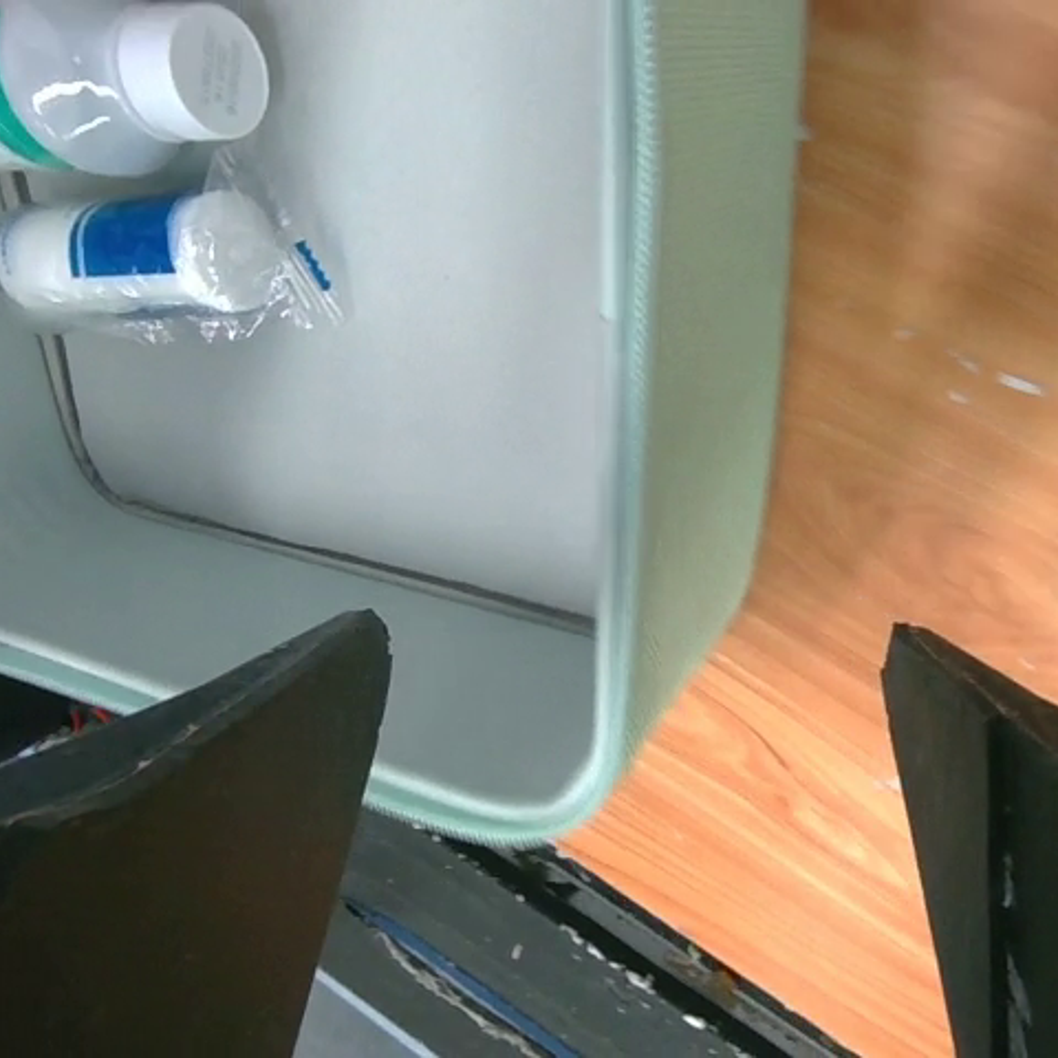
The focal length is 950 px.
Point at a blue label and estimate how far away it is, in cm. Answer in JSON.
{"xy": [117, 236], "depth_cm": 24.1}
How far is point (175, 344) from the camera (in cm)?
28.5
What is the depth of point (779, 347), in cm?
21.2
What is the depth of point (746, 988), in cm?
31.8
